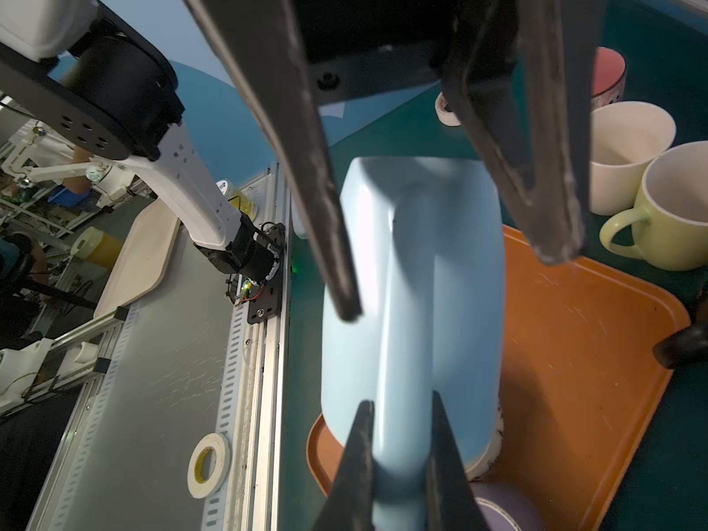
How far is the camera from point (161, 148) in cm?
34.8

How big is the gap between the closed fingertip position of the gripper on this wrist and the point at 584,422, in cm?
29.0

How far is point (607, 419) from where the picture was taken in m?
0.265

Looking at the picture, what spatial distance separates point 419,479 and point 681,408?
0.334 m

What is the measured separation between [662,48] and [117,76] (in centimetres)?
69.1

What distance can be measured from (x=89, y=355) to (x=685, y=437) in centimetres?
107.9

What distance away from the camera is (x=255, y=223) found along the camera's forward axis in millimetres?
715

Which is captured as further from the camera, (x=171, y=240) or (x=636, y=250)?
(x=171, y=240)

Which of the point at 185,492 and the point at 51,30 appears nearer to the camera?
the point at 51,30

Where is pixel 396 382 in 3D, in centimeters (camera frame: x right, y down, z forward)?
(1.0, 2.5, 7.1)

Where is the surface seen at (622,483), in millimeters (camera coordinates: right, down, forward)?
(230, 174, 249)

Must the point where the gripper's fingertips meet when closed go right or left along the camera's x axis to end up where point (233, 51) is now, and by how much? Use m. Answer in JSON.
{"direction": "left", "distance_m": 0.029}

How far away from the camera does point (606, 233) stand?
0.255 metres

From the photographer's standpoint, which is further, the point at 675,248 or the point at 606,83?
the point at 606,83

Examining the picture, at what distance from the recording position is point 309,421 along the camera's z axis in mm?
433

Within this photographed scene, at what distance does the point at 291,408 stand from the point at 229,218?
0.285m

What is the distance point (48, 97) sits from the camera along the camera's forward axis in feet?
0.897

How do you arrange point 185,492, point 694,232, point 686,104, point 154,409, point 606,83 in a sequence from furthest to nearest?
point 154,409 > point 185,492 > point 686,104 > point 606,83 > point 694,232

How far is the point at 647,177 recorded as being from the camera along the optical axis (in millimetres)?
235

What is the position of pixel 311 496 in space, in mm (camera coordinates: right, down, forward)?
(-48, 259, 388)

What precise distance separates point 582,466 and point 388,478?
0.308 meters

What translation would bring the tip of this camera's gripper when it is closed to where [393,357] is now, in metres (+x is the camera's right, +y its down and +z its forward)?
(0.002, -0.023, -0.025)

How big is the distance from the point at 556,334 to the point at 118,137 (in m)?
0.483

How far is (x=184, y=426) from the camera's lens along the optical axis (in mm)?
549

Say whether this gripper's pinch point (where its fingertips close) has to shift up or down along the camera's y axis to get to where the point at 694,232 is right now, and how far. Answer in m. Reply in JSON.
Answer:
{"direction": "up", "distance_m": 0.067}

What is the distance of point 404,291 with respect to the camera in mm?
76

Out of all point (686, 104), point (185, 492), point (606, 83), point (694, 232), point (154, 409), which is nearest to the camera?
point (694, 232)
